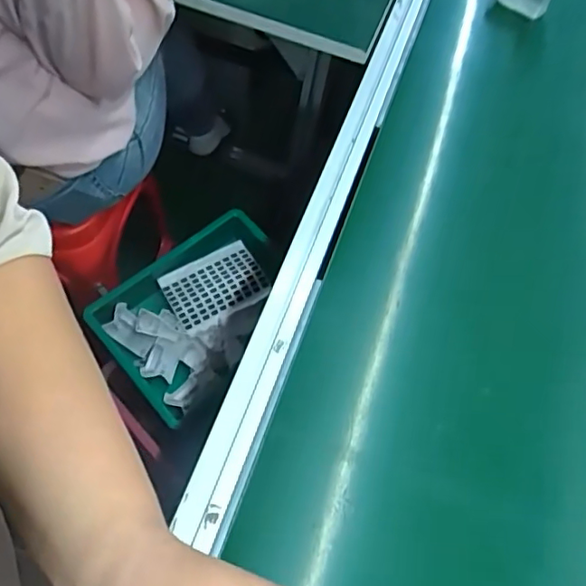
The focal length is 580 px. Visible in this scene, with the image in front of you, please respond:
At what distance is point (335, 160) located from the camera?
715 millimetres

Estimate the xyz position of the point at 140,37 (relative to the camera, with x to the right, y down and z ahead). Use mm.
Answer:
(-212, -355, 794)

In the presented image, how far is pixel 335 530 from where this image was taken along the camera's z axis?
1.729 feet

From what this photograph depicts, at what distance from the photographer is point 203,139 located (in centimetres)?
147.1

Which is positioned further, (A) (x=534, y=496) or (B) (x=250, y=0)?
(B) (x=250, y=0)

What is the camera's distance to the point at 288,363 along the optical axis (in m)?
0.597

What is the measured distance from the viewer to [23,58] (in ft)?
2.222

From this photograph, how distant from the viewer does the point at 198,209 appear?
1.541 metres

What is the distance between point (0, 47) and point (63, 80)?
3.90 inches

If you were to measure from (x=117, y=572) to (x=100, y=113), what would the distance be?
28.16 inches

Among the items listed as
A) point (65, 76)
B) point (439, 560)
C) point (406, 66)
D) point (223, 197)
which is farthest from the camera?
point (223, 197)

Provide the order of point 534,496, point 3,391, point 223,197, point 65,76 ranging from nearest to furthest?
point 3,391, point 534,496, point 65,76, point 223,197

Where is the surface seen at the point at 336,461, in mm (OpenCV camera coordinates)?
(41, 157, 553)

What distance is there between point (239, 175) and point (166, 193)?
0.204 metres

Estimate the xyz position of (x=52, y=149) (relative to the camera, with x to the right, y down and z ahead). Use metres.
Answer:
(-0.330, -0.197, 0.792)

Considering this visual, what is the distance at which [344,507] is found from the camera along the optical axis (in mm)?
535

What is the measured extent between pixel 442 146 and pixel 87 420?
72.1 cm

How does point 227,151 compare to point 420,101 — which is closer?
point 420,101

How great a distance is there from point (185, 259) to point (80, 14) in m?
0.515

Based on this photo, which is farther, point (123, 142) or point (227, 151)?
point (227, 151)

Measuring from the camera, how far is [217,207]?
60.11 inches

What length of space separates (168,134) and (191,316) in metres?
0.725

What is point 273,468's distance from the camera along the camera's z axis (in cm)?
54.8
